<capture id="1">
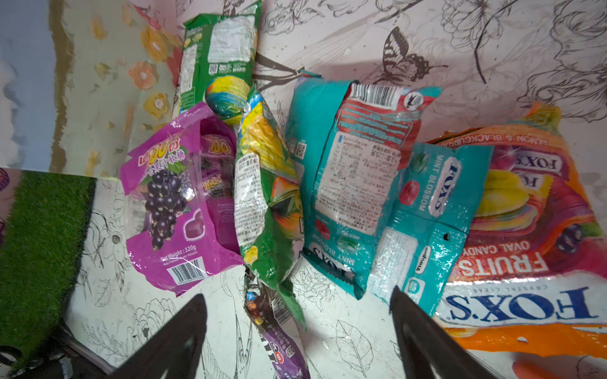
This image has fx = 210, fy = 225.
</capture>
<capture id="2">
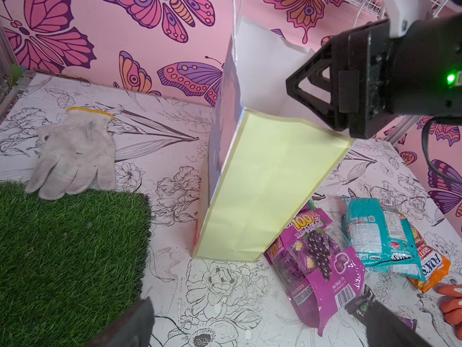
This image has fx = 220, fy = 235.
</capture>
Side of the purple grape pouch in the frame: right.
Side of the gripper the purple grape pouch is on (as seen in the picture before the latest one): left
